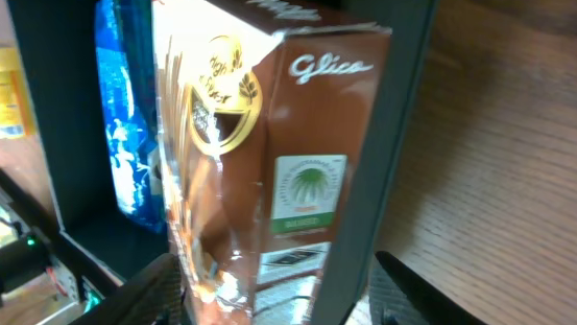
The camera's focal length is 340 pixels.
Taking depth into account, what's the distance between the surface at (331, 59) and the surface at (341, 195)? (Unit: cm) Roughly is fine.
~3 cm

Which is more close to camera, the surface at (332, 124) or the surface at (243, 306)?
The surface at (332, 124) is in front.

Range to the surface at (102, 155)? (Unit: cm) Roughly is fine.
Approximately 27 cm.

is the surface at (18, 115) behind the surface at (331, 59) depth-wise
yep

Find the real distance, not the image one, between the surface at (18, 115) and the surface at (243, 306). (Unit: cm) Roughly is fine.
The distance is about 39 cm.

